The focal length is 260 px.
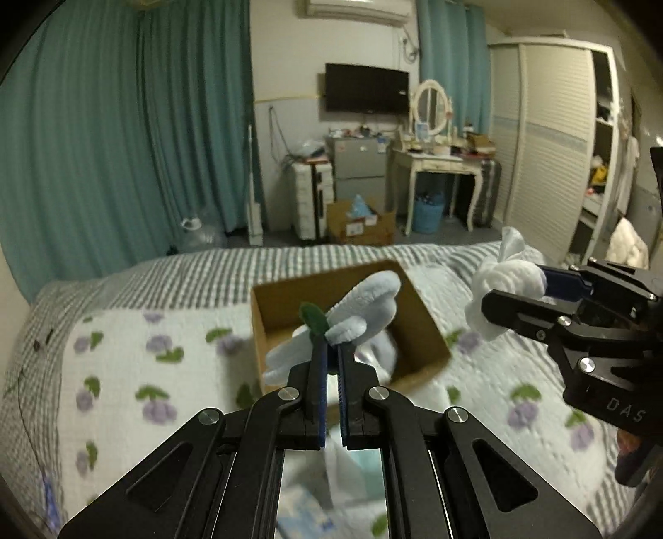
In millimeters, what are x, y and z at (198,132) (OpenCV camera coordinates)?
(-1050, -1185, 1626)

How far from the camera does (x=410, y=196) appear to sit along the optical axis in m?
1.863

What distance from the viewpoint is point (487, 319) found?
0.116 meters

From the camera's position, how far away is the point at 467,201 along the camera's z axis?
6.869ft

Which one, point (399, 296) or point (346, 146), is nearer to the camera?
point (399, 296)

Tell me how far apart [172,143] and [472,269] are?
2.223 meters

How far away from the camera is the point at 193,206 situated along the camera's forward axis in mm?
1934

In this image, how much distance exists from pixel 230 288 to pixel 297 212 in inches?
56.43

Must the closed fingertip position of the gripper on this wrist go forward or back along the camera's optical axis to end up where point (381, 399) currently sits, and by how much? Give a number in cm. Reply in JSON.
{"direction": "back", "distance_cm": 5.7}

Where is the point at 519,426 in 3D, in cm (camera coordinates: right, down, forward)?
(24.3, 18.7, 21.6)

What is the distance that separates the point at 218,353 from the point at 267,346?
8.2 cm

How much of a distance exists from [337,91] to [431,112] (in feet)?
2.844

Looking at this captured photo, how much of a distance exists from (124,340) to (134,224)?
149.7 centimetres

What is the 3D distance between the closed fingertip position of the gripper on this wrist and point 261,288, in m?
0.230

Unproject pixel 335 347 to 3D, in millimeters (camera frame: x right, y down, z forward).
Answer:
(3, 31, 111)

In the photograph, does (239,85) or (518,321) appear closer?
(518,321)

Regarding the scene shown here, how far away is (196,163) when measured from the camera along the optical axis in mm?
1774

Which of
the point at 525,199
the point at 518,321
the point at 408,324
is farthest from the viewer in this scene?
the point at 525,199

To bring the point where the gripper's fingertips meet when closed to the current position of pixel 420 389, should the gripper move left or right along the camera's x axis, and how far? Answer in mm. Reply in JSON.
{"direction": "right", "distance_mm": 111}

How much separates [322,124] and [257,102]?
21.95 inches

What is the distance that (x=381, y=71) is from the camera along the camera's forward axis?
153.2 cm

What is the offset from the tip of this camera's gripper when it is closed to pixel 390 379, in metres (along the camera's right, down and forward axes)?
(0.089, 0.109, 0.206)

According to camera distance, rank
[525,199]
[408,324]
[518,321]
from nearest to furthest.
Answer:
1. [518,321]
2. [408,324]
3. [525,199]

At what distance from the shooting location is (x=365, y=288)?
0.371ft

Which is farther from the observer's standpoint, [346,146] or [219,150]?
[219,150]

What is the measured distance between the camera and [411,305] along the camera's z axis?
34.7 centimetres

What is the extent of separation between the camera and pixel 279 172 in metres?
1.951
